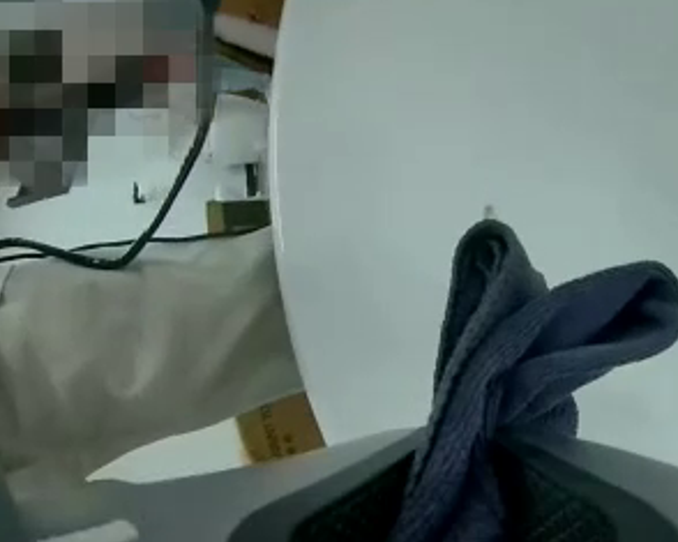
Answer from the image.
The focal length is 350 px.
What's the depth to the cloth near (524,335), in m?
The cloth near (524,335) has a depth from the camera of 0.088 metres.
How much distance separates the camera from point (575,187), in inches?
From where the picture was taken, point (575,187) is about 11.5 inches away.
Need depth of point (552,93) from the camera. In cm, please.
The estimated depth of point (552,93) from the camera is 28.4 centimetres.
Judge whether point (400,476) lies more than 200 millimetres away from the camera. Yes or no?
no
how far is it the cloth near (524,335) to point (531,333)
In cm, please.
The real-world distance between the cloth near (524,335) and point (531,333) is approximately 0.2 centimetres.
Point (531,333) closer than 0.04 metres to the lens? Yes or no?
no
